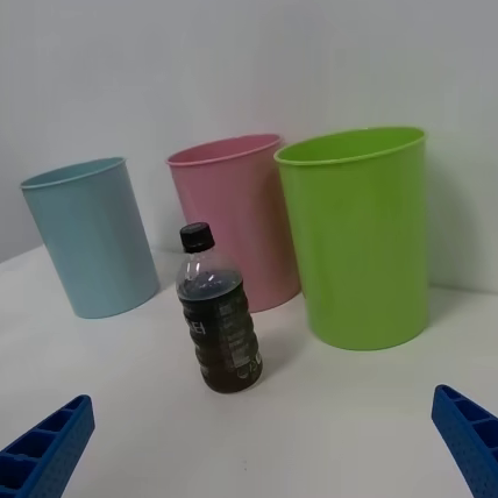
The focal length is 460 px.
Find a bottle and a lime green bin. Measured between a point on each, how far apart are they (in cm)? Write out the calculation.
Bottle: at (213, 298), depth ≈ 44.6 cm
Lime green bin: at (357, 220), depth ≈ 45.3 cm
Offset across the image ≈ 16.1 cm
Depth offset = 45.3 - 44.6 = 0.7 cm
Distance = √(offset across the image² + depth offset²) = √(16.1² + 0.7²) = 16.1 cm
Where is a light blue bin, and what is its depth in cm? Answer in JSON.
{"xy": [93, 228], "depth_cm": 66.8}
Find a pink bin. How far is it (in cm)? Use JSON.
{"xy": [241, 192], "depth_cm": 57.9}
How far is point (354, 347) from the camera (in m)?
0.523
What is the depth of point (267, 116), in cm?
66.5
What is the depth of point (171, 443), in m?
0.444
